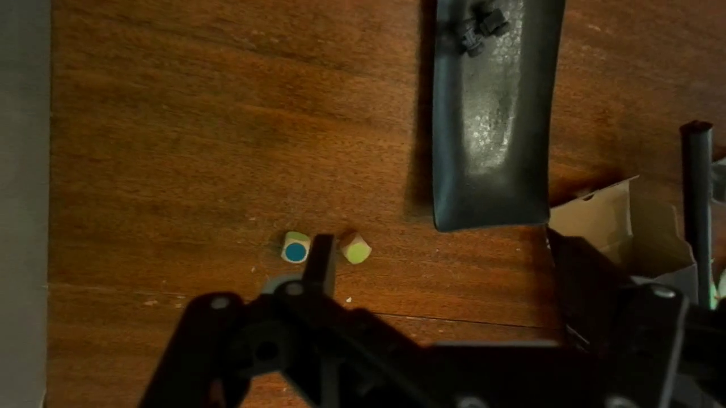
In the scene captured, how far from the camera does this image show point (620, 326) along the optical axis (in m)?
0.09

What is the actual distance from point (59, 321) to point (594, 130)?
467 millimetres

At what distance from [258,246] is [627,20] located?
1.152 feet

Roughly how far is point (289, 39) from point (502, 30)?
6.07 inches

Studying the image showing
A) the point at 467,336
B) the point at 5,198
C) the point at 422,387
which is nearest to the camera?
the point at 422,387

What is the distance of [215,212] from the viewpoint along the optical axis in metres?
0.32

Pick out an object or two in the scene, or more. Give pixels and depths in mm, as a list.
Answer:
- yellow-dotted die (357, 250): 334 mm
- black tray (490, 187): 345 mm
- blue-dotted die (295, 248): 323 mm

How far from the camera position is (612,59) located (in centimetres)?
34.7

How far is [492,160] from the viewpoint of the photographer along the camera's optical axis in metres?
0.34

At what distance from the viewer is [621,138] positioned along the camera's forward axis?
37.2 cm

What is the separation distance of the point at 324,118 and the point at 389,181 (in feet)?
0.24

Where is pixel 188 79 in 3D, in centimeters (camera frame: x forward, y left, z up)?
(28.9, 12.4, 8.8)

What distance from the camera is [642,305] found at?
10.7 cm

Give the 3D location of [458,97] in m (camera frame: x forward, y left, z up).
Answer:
(0.315, -0.070, 0.083)

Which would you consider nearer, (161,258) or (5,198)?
(161,258)

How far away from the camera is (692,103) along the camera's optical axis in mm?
375

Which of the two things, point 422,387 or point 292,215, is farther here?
point 292,215

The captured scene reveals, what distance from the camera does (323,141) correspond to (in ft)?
1.05
